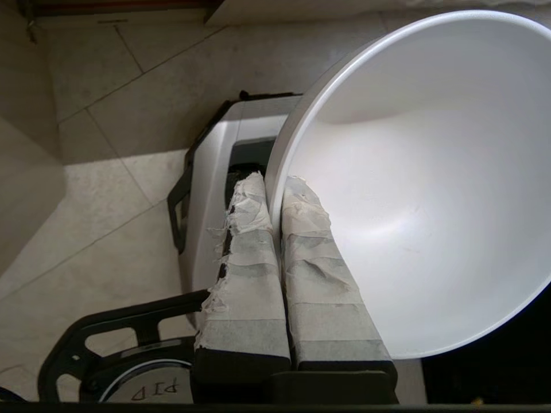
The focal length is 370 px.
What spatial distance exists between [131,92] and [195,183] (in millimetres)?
344

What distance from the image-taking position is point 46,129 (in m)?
0.808

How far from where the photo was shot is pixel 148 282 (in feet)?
3.730

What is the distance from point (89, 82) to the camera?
945 mm

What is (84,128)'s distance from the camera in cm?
97.0

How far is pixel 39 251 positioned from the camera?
1008 millimetres

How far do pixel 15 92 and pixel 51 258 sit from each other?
1.844ft

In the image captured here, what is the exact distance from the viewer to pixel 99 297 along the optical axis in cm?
109.7

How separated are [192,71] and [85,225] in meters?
0.539

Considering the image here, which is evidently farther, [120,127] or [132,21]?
[120,127]

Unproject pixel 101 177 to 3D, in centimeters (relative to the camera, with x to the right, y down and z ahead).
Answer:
(-49.5, -8.3, 101.6)

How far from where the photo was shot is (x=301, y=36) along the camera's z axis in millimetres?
1097

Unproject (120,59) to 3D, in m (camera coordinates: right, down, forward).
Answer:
(-0.413, -0.391, 0.956)

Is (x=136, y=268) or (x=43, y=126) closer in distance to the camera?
(x=43, y=126)

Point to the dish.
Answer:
[435, 189]

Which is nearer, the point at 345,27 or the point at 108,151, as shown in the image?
the point at 108,151

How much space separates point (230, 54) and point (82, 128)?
1.507 feet

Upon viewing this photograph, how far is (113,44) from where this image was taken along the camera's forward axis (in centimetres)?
94.1
